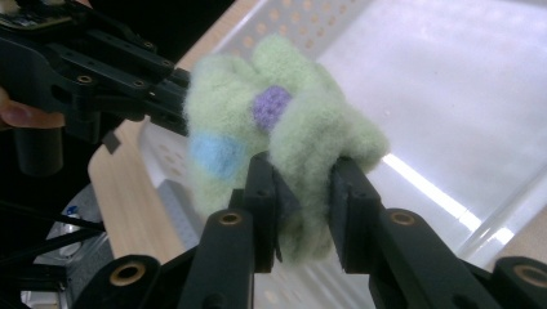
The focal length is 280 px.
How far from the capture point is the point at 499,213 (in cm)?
15.8

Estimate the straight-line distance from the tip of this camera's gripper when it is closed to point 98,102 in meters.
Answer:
0.096

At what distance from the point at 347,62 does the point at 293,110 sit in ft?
0.636

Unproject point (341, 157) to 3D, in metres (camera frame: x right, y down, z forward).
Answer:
(0.022, 0.001, 0.092)

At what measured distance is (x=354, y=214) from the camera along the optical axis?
70 mm

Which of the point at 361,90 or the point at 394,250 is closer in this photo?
the point at 394,250

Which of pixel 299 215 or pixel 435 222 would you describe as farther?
pixel 435 222

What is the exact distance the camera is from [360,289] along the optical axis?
0.575 ft

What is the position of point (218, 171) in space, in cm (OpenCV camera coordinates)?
(-1.8, 0.6, 9.3)

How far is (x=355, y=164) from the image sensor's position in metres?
0.089

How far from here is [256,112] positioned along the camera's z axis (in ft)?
0.300

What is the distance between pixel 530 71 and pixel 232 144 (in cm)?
21.1

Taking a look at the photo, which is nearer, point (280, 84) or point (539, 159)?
point (280, 84)

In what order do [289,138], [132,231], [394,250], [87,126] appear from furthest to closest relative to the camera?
1. [132,231]
2. [87,126]
3. [289,138]
4. [394,250]

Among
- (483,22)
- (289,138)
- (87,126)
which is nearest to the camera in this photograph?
(289,138)

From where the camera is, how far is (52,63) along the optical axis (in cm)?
12.3

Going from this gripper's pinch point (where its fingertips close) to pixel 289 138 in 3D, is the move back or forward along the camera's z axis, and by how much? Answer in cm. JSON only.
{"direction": "back", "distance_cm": 2.8}

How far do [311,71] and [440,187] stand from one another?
130 mm

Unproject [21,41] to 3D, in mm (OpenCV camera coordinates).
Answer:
(-113, -51, 125)

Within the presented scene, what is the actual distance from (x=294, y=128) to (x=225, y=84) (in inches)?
1.25

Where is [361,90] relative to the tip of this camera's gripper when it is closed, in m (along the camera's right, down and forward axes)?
(0.067, -0.061, 0.126)

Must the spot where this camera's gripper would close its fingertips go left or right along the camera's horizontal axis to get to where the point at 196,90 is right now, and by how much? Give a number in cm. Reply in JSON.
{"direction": "left", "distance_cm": 3.6}

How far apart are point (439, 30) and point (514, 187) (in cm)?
13.8

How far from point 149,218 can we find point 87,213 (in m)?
1.464

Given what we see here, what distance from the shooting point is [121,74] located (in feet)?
0.454

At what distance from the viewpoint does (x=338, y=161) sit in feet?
0.294

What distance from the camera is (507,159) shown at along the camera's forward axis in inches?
6.67
